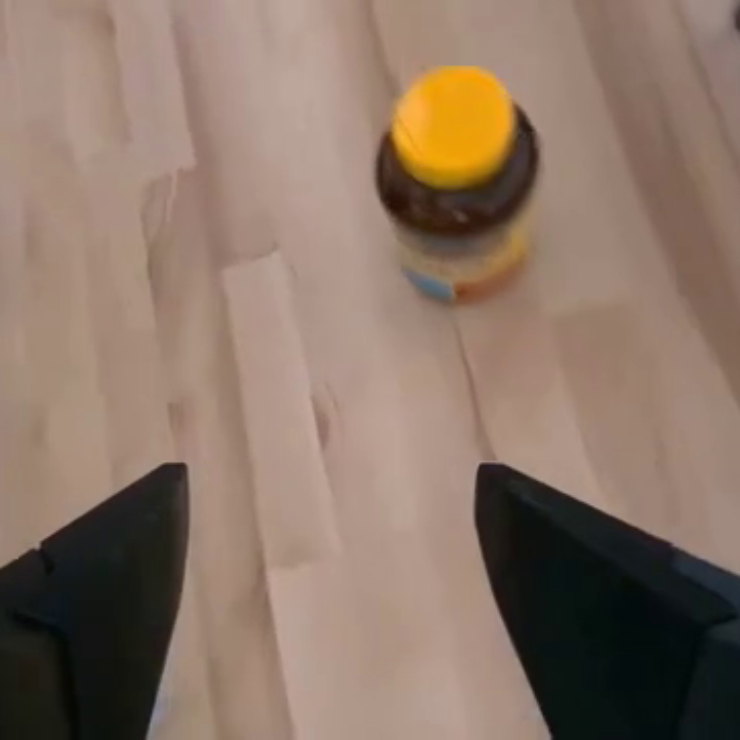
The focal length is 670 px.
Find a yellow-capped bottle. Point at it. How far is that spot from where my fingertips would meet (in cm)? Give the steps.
Where the fingertips would meet: pixel (339, 488), depth ≈ 10.9 cm
Yellow-capped bottle: pixel (457, 153), depth ≈ 25.8 cm
Forward = object depth − fingertip depth = 25.8 − 10.9 = 14.9 cm
Right of the fingertips ≈ 6.0 cm
Down from the fingertips ≈ -10.5 cm
Distance = √(forward² + right² + down²) = √(14.9² + 6.0² + (-10.5)²) = 19.2 cm
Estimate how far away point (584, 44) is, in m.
0.388
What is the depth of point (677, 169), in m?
0.360
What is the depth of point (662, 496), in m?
0.332
